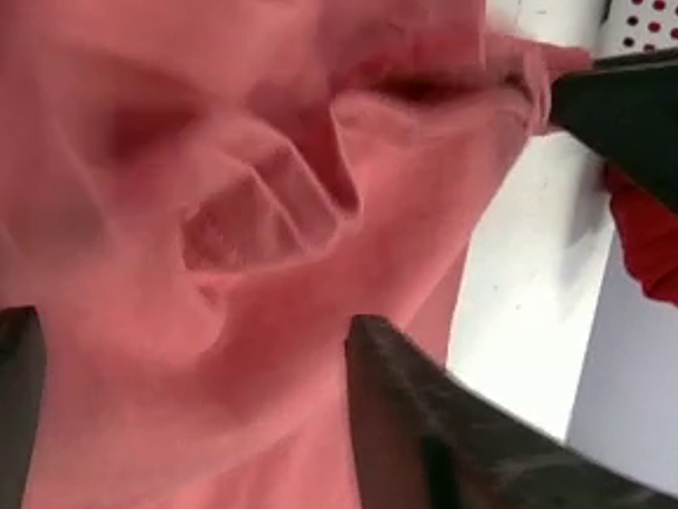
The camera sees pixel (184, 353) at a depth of 20 cm.
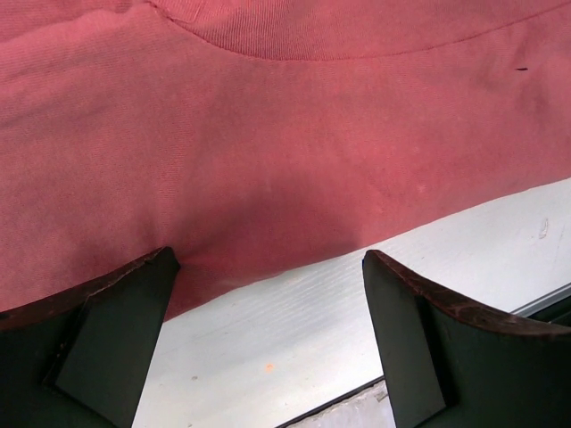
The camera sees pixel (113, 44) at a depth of 11 cm.
